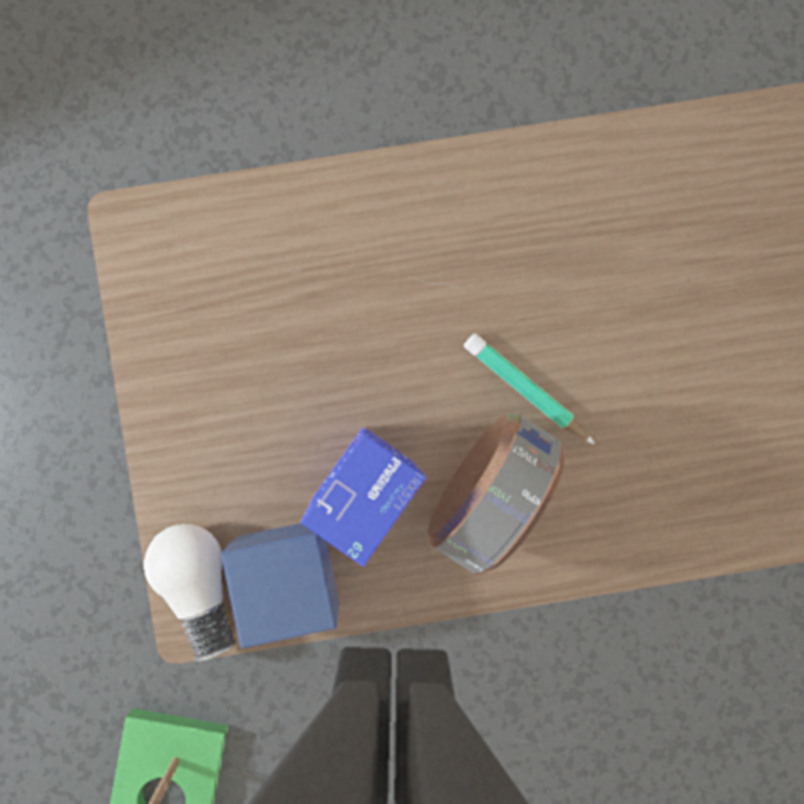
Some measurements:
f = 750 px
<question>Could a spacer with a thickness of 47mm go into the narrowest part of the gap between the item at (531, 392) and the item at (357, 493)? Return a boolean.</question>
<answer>true</answer>
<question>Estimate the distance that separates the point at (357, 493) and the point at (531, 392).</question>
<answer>143mm</answer>
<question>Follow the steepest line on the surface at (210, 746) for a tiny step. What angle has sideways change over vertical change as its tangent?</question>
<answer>90°</answer>
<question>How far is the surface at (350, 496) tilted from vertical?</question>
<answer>90°</answer>
